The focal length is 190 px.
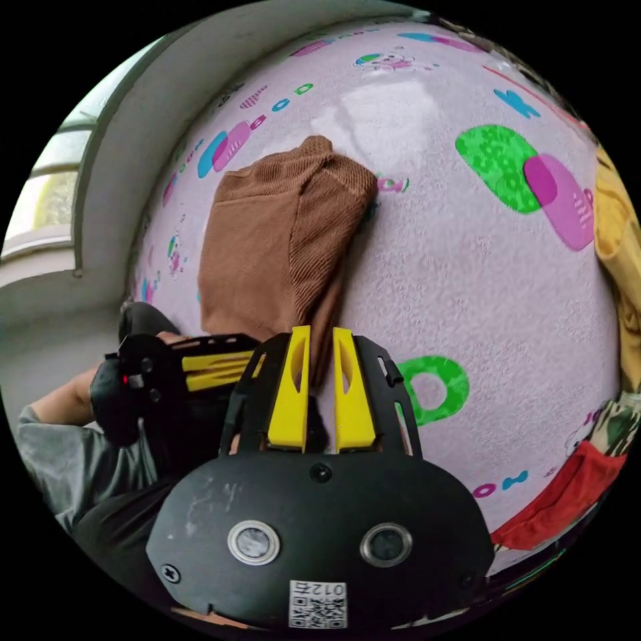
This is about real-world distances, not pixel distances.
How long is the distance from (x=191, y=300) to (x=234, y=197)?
10.37 inches

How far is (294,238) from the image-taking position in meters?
0.170

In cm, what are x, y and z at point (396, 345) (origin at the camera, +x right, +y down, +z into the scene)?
(7.6, 1.8, 18.0)

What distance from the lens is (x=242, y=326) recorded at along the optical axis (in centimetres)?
24.4

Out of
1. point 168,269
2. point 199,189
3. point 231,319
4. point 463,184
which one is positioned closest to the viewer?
point 463,184

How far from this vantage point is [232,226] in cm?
21.1

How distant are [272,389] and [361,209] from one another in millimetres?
161

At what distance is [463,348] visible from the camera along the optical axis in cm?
14.9

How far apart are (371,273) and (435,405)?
15.5 centimetres

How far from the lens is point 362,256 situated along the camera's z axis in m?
0.182

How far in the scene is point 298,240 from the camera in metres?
0.169

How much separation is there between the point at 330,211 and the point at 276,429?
174 mm

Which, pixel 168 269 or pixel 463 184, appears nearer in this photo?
pixel 463 184

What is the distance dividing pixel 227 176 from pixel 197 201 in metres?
0.184

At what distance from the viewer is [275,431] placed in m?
0.060

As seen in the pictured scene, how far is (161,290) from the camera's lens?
18.63 inches

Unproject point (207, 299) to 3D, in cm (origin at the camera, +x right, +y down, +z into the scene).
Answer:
(-18.1, -4.5, 26.4)

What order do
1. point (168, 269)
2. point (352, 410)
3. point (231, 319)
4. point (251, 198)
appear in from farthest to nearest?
1. point (168, 269)
2. point (231, 319)
3. point (251, 198)
4. point (352, 410)

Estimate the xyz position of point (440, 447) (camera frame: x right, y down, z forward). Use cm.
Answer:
(14.0, 14.1, 16.7)

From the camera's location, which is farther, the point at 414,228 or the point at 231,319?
the point at 231,319

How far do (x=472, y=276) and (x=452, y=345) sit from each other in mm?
68

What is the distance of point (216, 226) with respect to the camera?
22.3 centimetres
